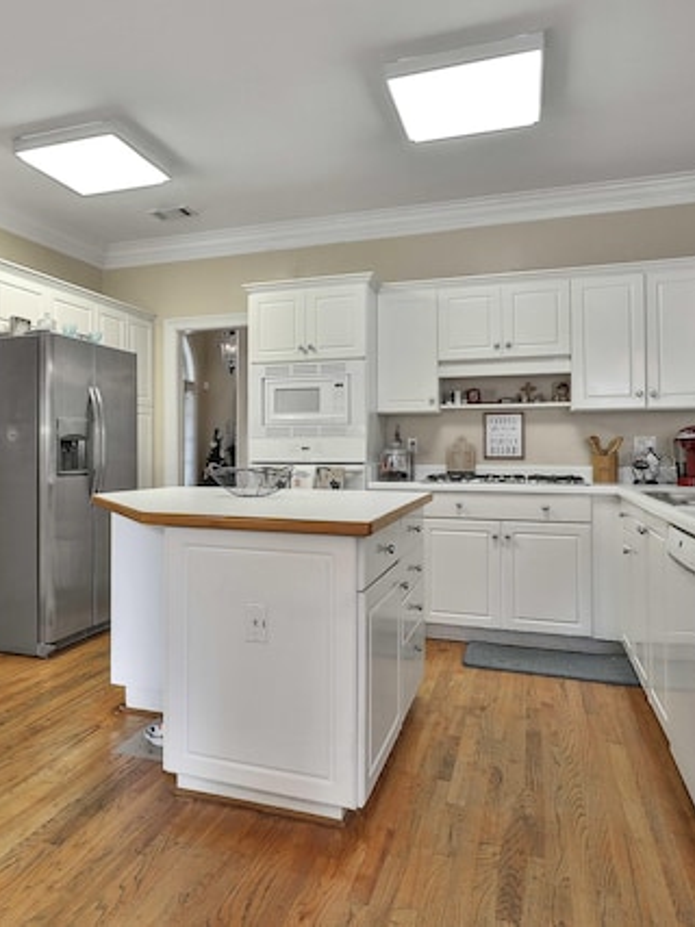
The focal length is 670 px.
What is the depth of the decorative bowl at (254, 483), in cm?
303.2
